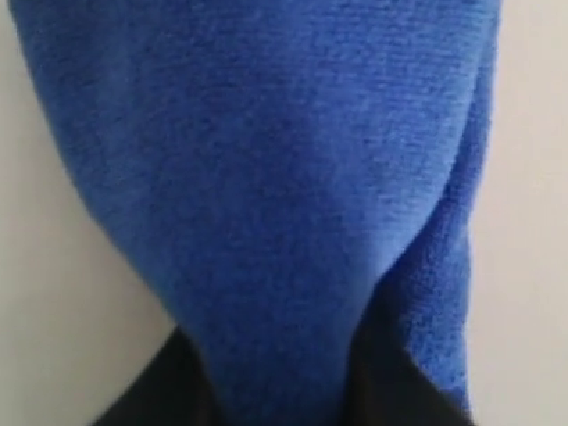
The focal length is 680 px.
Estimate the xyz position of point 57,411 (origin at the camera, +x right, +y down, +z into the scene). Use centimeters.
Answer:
(-4.1, 3.6, 12.8)

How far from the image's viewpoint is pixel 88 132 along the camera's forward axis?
0.090m

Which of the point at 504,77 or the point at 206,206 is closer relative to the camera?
the point at 206,206

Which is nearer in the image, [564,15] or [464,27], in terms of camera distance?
[464,27]

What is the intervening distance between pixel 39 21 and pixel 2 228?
50 millimetres

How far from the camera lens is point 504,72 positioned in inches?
5.52

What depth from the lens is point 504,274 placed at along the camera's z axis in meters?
0.143

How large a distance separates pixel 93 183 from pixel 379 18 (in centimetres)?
4.3

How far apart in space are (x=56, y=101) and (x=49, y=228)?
0.042 m

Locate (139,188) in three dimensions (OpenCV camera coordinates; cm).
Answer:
(-1.8, -0.3, 8.7)

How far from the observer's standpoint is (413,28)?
0.087 meters

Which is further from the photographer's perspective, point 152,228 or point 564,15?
point 564,15

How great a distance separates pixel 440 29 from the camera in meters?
0.089

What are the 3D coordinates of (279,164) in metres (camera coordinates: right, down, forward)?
(-0.001, -0.006, 0.083)

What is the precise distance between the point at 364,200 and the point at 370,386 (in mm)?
22

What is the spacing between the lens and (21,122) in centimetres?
12.4

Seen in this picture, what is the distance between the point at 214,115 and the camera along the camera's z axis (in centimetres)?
8.3

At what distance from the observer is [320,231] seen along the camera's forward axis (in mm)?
84

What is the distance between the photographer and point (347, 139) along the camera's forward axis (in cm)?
8.5

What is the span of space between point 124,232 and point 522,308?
3.56 inches
